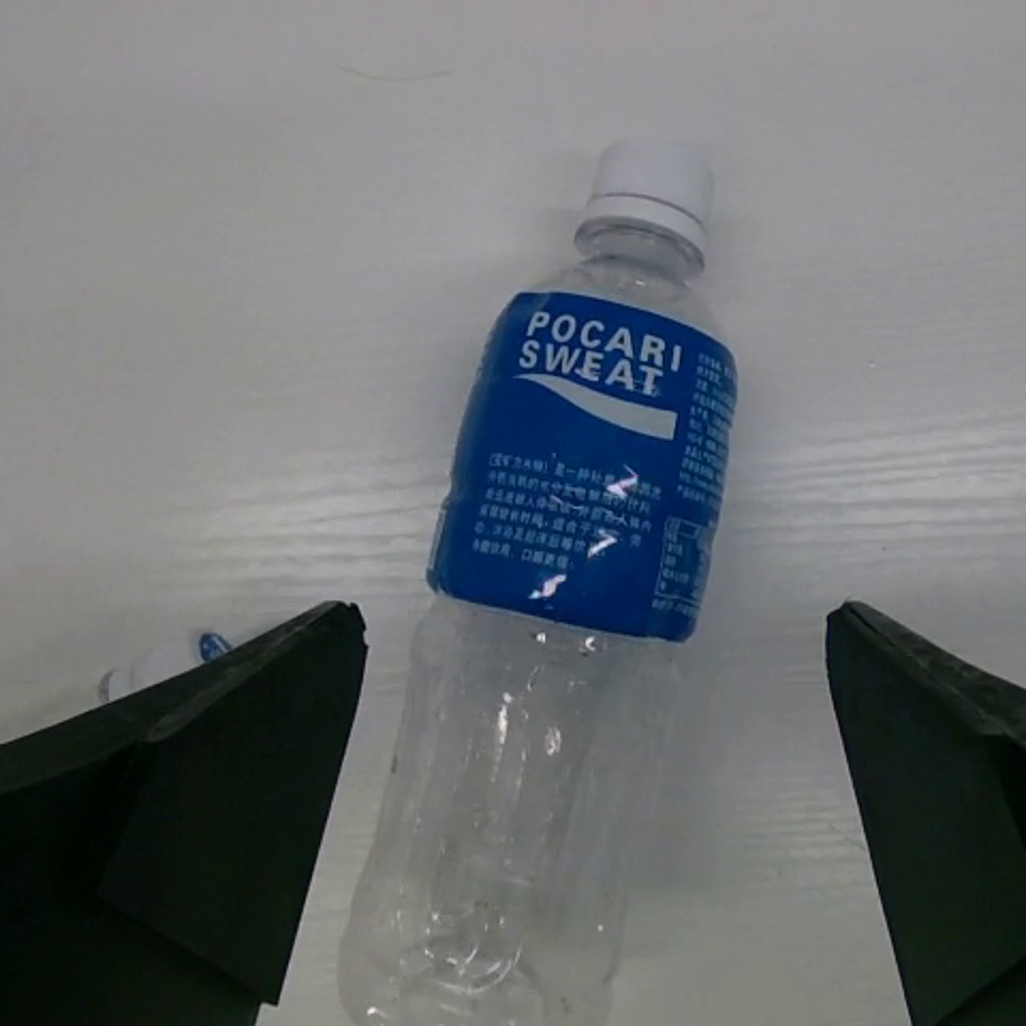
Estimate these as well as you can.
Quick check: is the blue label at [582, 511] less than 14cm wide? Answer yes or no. yes
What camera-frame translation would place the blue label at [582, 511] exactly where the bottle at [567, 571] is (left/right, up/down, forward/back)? 0.3cm to the left, 1.2cm down, 0.1cm back
